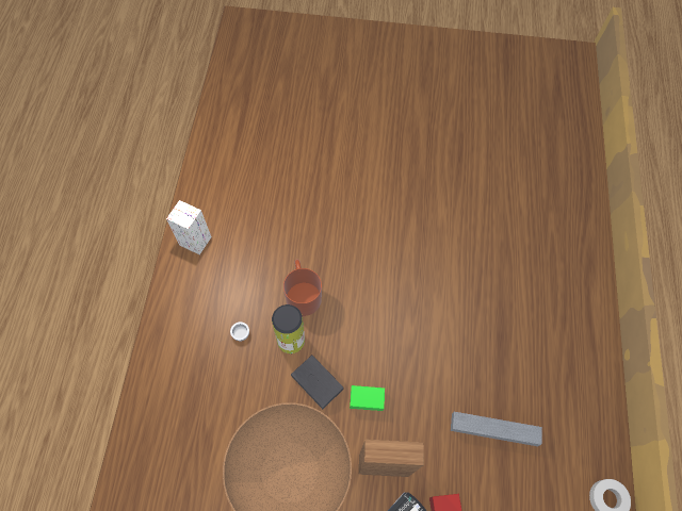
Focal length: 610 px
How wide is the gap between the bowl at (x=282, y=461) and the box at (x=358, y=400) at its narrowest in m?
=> Approx. 0.063 meters.
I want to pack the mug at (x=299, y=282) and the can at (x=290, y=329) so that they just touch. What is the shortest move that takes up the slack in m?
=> Approx. 0.026 meters.
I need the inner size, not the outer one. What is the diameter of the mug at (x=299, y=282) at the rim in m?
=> Approx. 0.069 meters.
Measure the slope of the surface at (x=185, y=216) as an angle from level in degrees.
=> Approx. 0 deg.
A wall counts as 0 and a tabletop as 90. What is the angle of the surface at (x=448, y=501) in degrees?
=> Approx. 90 deg.
